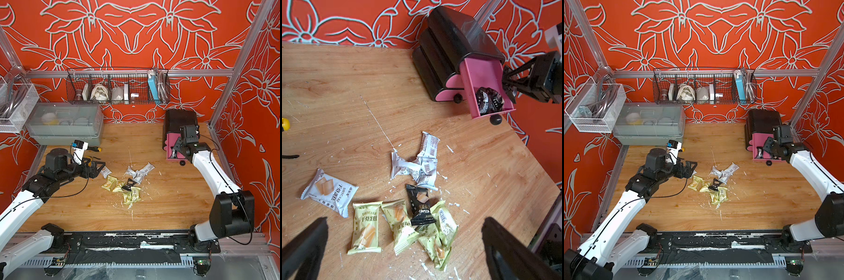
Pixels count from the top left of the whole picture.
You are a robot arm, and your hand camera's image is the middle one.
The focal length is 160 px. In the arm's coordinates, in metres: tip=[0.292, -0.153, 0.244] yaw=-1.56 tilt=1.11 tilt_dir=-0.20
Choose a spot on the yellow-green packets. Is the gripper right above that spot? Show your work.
Yellow-green packets: at (365, 227)
Spot straight below the gripper: (354, 239)
Error right in the picture ~ 0.015 m
Error up in the picture ~ 0.016 m
Picture right, in the arm's axes = (cos(yaw), sin(yaw)) = (cos(-1.56), sin(-1.56)) = (0.011, -1.000)
Picture up, in the arm's axes = (-sin(yaw), cos(yaw)) = (1.000, 0.011)
Move = error right * picture right + error up * picture up = 0.015 * (0.011, -1.000) + 0.016 * (1.000, 0.011) = (0.016, -0.015) m
Goal = tip + move = (0.292, -0.153) + (0.016, -0.015) = (0.308, -0.168) m
Distance to move = sqrt(0.016**2 + (-0.015)**2) = 0.022 m
Lined up (within 0.02 m)? 0.022 >= 0.02, so no
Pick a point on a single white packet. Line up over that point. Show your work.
Single white packet: at (329, 191)
Spot straight below the gripper: (354, 239)
Error right in the picture ~ -0.054 m
Error up in the picture ~ 0.067 m
Picture right, in the arm's axes = (cos(yaw), sin(yaw)) = (cos(-1.56), sin(-1.56)) = (0.011, -1.000)
Picture up, in the arm's axes = (-sin(yaw), cos(yaw)) = (1.000, 0.011)
Move = error right * picture right + error up * picture up = -0.054 * (0.011, -1.000) + 0.067 * (1.000, 0.011) = (0.066, 0.055) m
Goal = tip + move = (0.292, -0.153) + (0.066, 0.055) = (0.358, -0.098) m
Distance to move = sqrt(0.066**2 + 0.055**2) = 0.086 m
Lined up before moving (within 0.02 m)? 0.086 >= 0.02, so no
